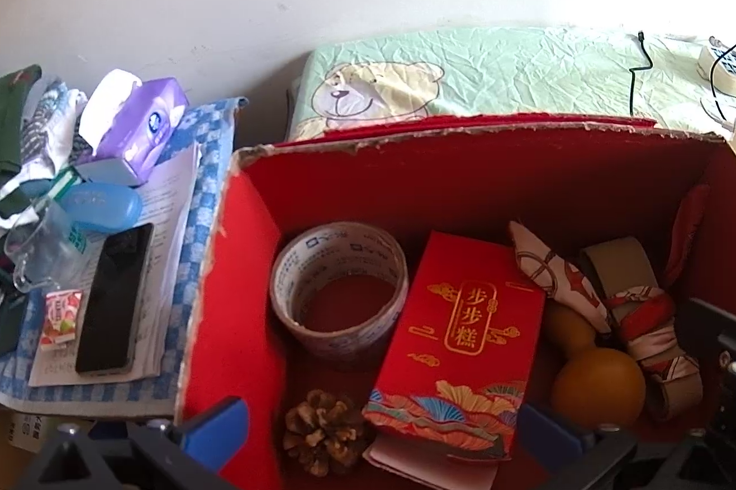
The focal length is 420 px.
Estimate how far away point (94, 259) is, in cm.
38.1
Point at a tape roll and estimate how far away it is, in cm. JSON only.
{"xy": [338, 287], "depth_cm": 30.8}
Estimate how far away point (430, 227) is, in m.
0.267
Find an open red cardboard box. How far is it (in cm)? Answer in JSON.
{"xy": [240, 287], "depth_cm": 20.7}
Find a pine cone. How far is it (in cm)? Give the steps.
Location: (324, 432)
Edges: (295, 405), (356, 463)
Apparent size = √((356 - 295)² + (463 - 405)²) = 84 px
Actual size ≈ 4.7 cm
Depth = focal length · actual size / apparent size = 420 · 4.7 / 84 = 23.5 cm
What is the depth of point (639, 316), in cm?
23.4
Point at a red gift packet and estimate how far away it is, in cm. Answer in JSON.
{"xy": [463, 342], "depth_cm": 23.1}
